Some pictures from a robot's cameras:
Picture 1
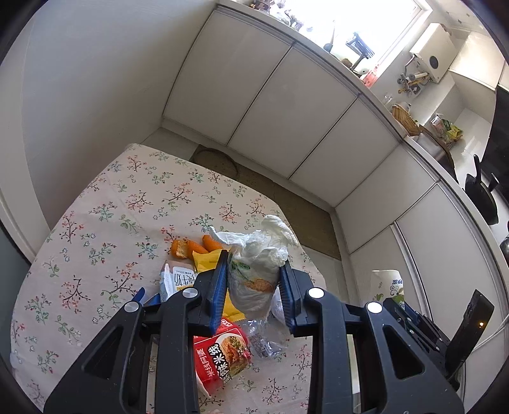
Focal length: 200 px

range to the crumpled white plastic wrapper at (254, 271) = 0.108 meters.
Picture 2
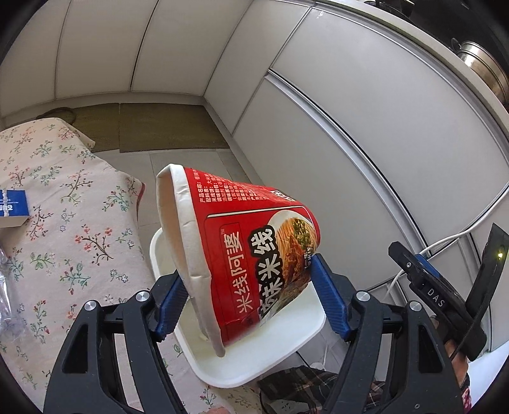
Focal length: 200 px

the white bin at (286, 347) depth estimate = 0.221 meters.
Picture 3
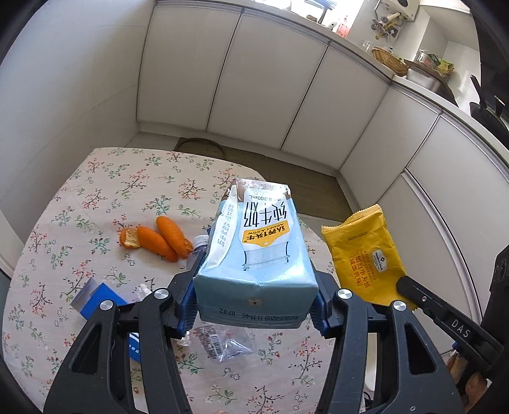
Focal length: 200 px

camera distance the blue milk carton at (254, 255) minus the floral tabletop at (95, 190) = -0.205 meters.
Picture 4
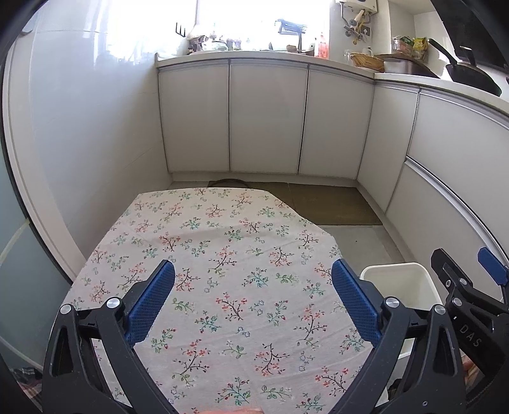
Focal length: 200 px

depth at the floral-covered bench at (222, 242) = 0.438 meters.
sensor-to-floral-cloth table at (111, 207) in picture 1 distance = 0.294 meters.
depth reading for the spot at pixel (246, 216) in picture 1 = 0.468 meters.
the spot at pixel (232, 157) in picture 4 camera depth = 1.092 meters.
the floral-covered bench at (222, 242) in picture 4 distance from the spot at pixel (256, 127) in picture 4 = 0.752 meters.
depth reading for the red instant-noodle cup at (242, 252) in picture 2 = 0.080 meters.
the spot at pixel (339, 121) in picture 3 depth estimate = 0.887 meters.
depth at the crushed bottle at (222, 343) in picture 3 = 0.184 meters.
